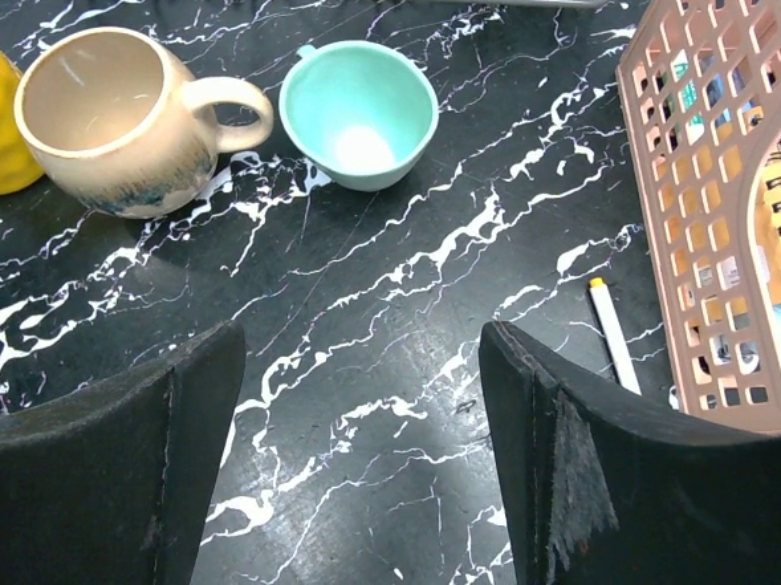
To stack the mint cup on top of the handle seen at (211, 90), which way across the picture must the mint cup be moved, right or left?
left

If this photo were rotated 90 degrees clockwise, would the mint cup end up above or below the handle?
below

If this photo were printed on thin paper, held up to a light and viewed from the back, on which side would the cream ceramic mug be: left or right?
right

